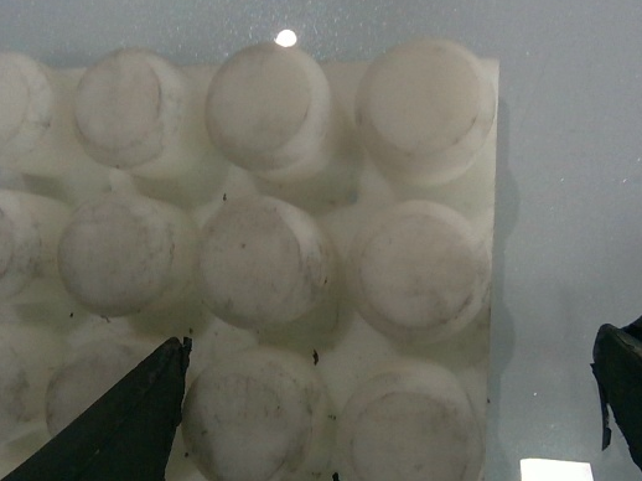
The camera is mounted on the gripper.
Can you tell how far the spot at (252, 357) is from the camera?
Maybe 9.7 cm.

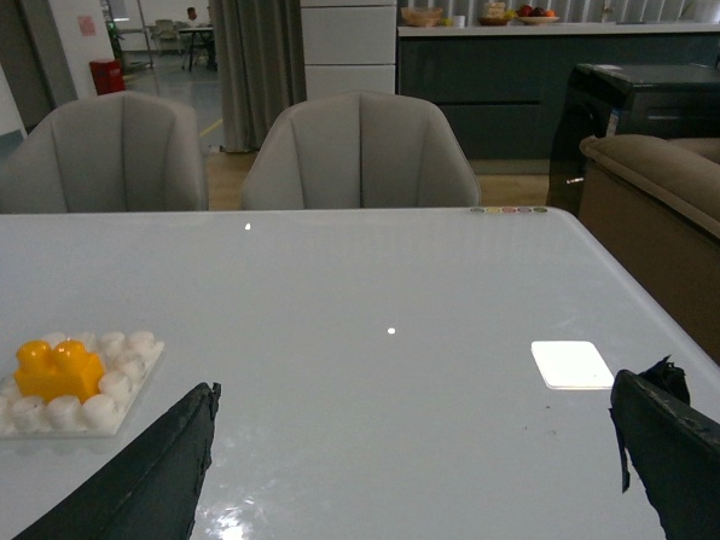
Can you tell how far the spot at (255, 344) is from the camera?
Maybe 54.1 cm.

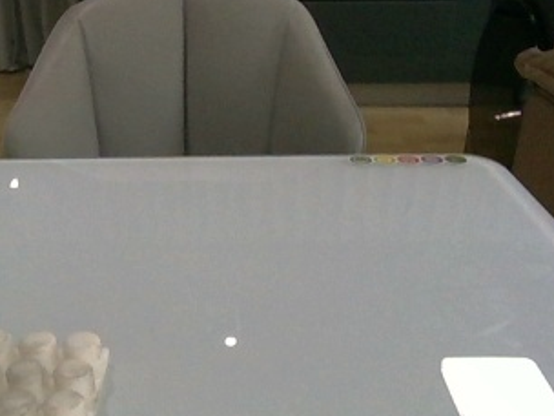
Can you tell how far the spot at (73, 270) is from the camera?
Maybe 64.6 cm.

